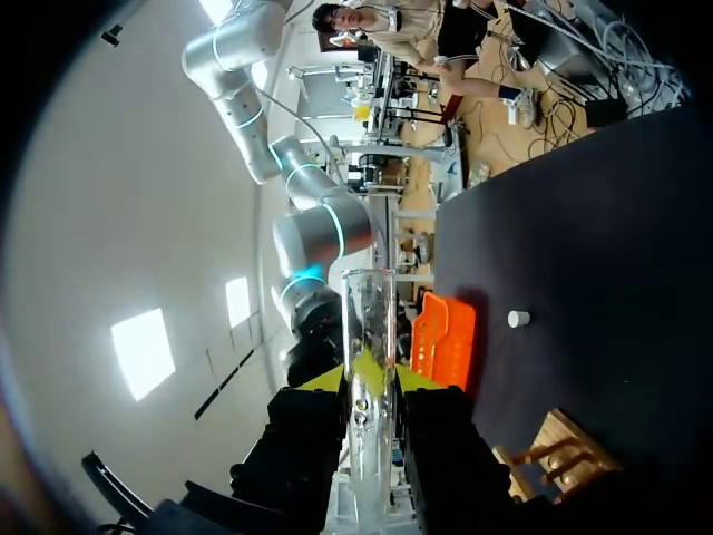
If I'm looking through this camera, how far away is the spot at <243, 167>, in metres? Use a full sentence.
Relative to the camera, the spot at <243, 167> sits at a depth of 2.83 m.
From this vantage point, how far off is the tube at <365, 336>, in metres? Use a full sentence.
Measured from the camera, the tube at <365, 336> is 0.10 m away.
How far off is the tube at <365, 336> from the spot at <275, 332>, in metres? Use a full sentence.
A string stretched from the spot at <275, 332> to the tube at <365, 336> would measure 4.53 m.
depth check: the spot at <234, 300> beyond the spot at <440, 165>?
Yes.
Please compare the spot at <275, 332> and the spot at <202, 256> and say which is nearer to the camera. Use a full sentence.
Comparing the spot at <275, 332> with the spot at <202, 256>, the nearer to the camera is the spot at <202, 256>.
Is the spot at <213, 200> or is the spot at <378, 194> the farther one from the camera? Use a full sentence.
Comparing how far the spot at <213, 200> and the spot at <378, 194> are from the camera, the farther is the spot at <378, 194>.
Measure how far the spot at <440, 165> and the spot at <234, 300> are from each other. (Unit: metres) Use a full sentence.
The distance from the spot at <440, 165> to the spot at <234, 300> is 2.96 m.
